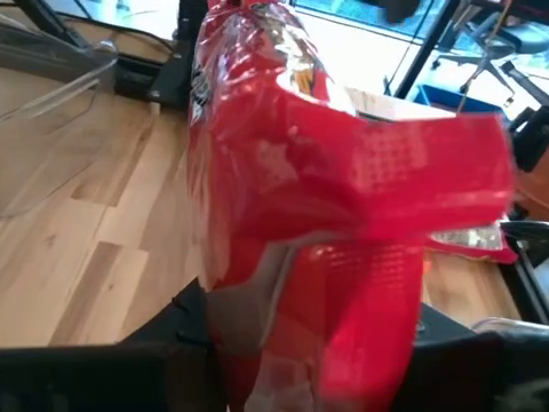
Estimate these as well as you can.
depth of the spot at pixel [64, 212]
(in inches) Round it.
13 in
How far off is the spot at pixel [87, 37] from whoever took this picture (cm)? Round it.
53 cm
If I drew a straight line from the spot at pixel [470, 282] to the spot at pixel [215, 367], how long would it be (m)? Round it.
0.39 m
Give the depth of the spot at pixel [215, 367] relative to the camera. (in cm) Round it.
7 cm
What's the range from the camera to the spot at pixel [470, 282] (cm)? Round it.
39 cm
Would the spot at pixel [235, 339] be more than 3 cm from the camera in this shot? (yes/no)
Yes
